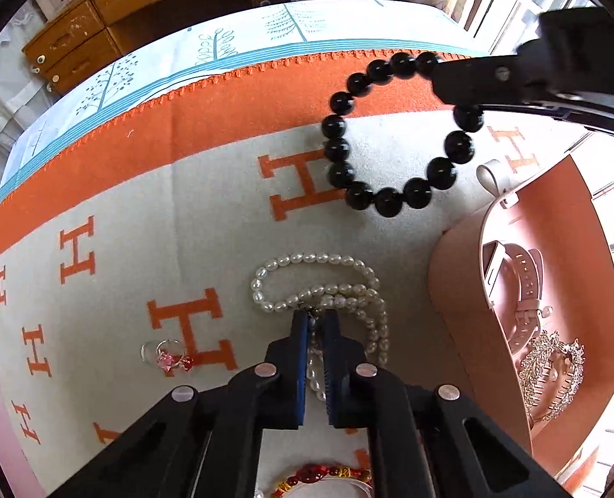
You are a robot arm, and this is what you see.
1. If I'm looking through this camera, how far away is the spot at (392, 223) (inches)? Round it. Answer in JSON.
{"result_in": 6}
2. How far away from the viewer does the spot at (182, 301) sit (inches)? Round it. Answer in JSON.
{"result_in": 5}
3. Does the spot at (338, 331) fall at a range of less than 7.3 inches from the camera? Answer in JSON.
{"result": true}
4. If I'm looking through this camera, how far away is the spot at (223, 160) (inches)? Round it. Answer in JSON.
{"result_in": 6}
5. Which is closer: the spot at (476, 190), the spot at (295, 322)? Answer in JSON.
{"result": "spot at (295, 322)"}
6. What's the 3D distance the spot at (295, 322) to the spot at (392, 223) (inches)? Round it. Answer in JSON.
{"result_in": 3}
